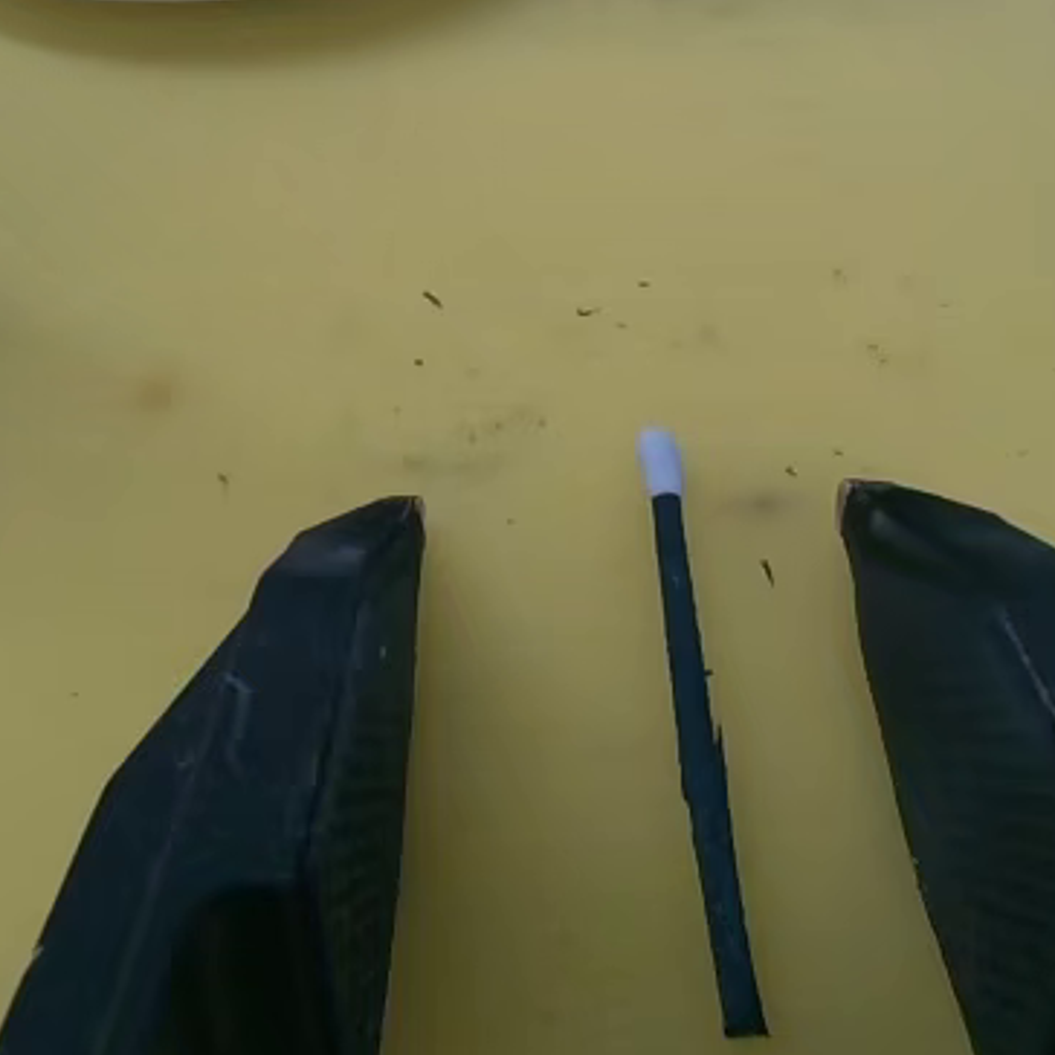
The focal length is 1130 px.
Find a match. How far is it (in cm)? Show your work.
Pixel: (688, 734)
Edge pixels: (652, 429), (743, 1037)
Size in pixels = sqrt((743 - 652)**2 + (1037 - 429)**2) = 615 px
True size ~ 5.7 cm
Depth = focal length * true size / size in pixels = 1130 * 5.7 / 615 = 10.5 cm
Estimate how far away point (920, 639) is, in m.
0.08
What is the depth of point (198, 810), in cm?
6.3
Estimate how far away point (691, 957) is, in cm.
8.6
